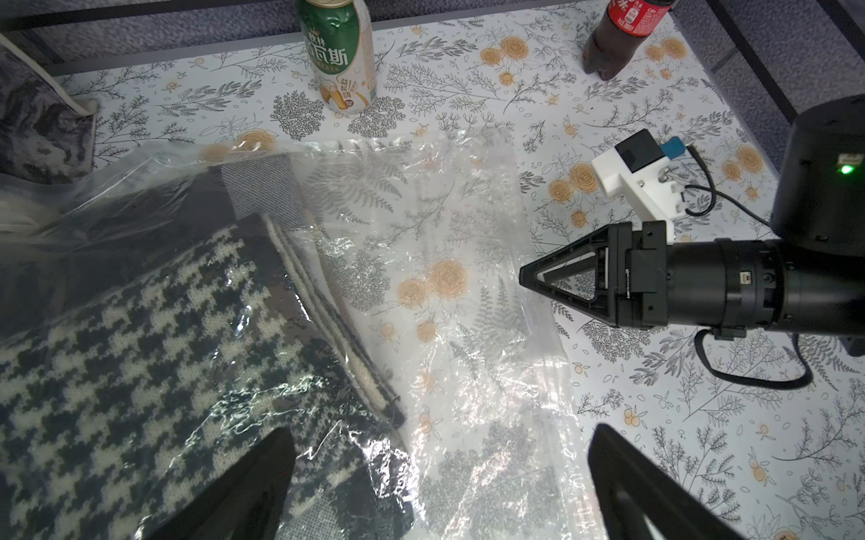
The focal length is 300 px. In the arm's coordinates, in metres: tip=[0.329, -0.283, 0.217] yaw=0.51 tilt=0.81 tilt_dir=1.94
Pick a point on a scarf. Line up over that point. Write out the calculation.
Scarf: at (140, 336)
Going straight down, the gripper lands at: (404, 399)
Offset right in the picture ≈ -0.166 m
Offset up in the picture ≈ 0.040 m
Picture right, in the arm's axes = (cos(yaw), sin(yaw)) = (cos(0.51), sin(0.51)) = (0.873, 0.488)
Picture up, in the arm's axes = (-sin(yaw), cos(yaw)) = (-0.488, 0.873)
Move = offset right × picture right + offset up × picture up = -0.166 × (0.873, 0.488) + 0.040 × (-0.488, 0.873) = (-0.164, -0.046) m
Target = tip + move = (0.329, -0.283) + (-0.164, -0.046) = (0.165, -0.329) m
Distance to move = √((-0.164)² + (-0.046)²) = 0.170 m
Lined up before moving (within 0.02 m)? 0.170 ≥ 0.02, so no
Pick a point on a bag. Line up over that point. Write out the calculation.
Bag: at (468, 327)
Going straight down, the gripper lands at: (404, 399)
Offset right in the picture ≈ 0.063 m
Offset up in the picture ≈ 0.063 m
Picture right, in the arm's axes = (cos(yaw), sin(yaw)) = (cos(0.51), sin(0.51)) = (0.873, 0.488)
Picture up, in the arm's axes = (-sin(yaw), cos(yaw)) = (-0.488, 0.873)
Move = offset right × picture right + offset up × picture up = 0.063 × (0.873, 0.488) + 0.063 × (-0.488, 0.873) = (0.024, 0.086) m
Target = tip + move = (0.329, -0.283) + (0.024, 0.086) = (0.353, -0.197) m
Distance to move = √(0.024² + 0.086²) = 0.089 m
Lined up before moving (within 0.02 m)? 0.089 ≥ 0.02, so no
